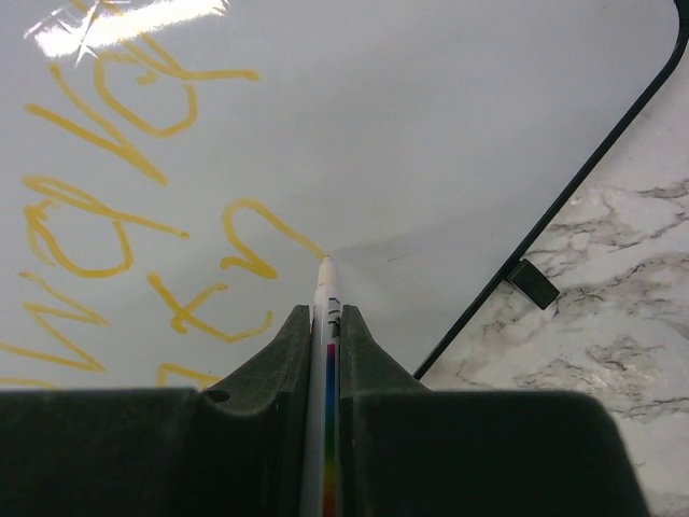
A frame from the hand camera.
Q: Am I right that the spot at pixel (x=581, y=371) is closer to the camera than the spot at pixel (x=233, y=385), or not?
A: No.
Q: From the camera's viewpoint, is the spot at pixel (x=626, y=275) closer in than the spot at pixel (x=171, y=199)?
A: No.
Q: Find the depth of the spot at pixel (x=307, y=43).
A: Around 0.159 metres.
Q: Tell me the distance between the camera and the spot at pixel (x=253, y=92).
A: Around 0.161 metres.
